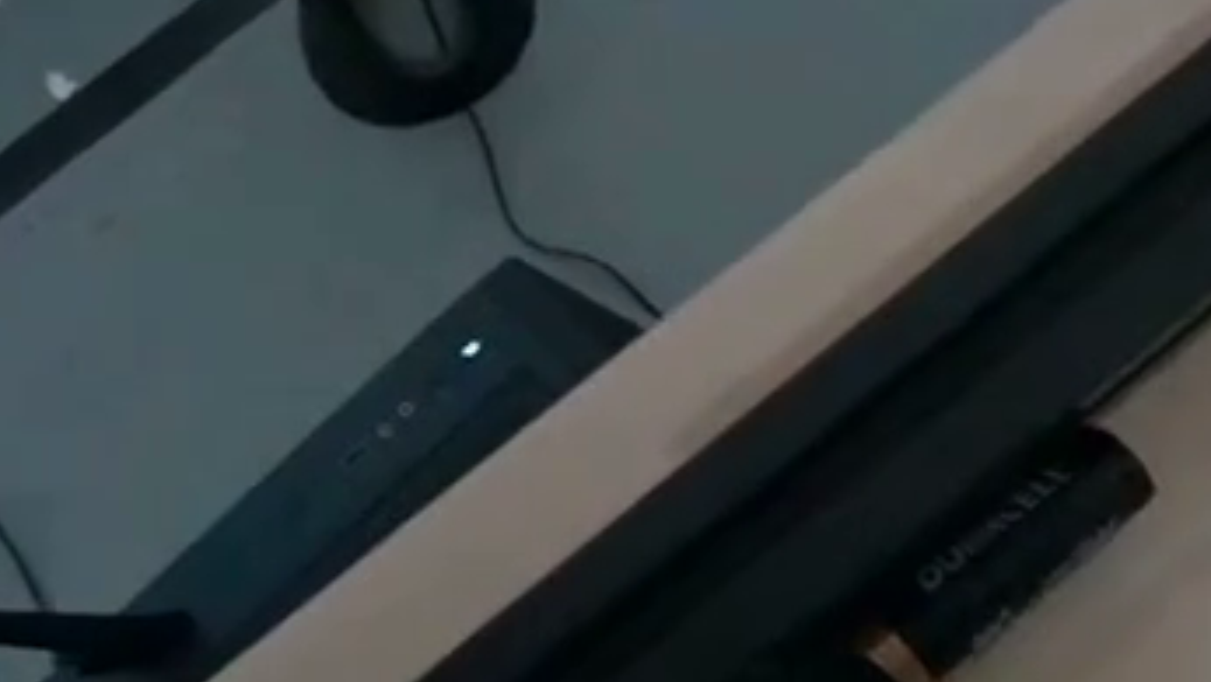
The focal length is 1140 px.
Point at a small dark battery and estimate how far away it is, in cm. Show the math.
Pixel: (1037, 519)
Endpoints: (897, 639), (1124, 447)
Apparent size = √((1124 - 897)² + (639 - 447)²) = 297 px
Actual size ≈ 2.8 cm
Distance = focal length × actual size / apparent size = 1140 × 2.8 / 297 = 10.7 cm
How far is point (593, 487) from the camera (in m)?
0.104
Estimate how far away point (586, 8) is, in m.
1.140
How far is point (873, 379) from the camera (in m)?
0.099
